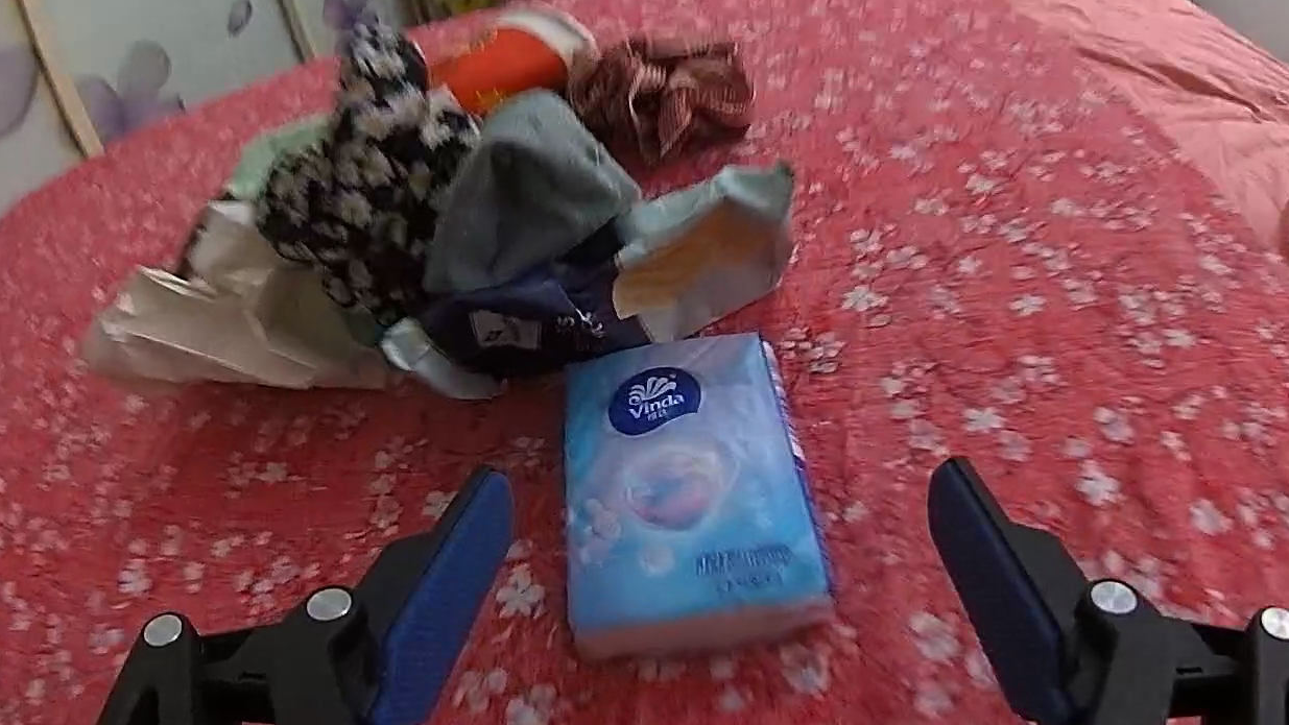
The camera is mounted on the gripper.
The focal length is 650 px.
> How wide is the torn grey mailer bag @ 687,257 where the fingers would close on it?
approximately 2.8 centimeters
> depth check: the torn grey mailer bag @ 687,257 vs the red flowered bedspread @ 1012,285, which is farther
the red flowered bedspread
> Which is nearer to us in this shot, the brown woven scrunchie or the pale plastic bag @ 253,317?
the pale plastic bag
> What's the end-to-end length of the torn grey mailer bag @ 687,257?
approximately 9.5 centimeters
